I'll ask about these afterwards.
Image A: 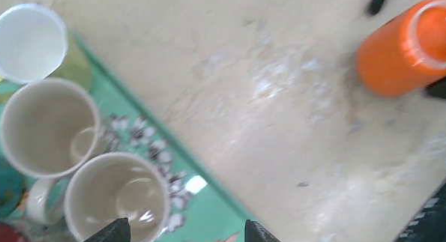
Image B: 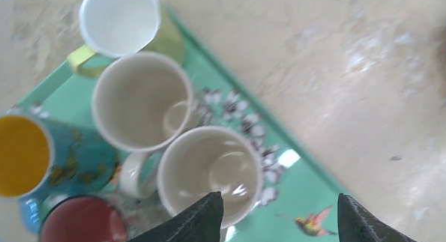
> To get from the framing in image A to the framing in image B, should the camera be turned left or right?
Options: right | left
left
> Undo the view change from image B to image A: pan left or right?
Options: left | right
left
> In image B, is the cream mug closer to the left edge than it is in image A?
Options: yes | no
no
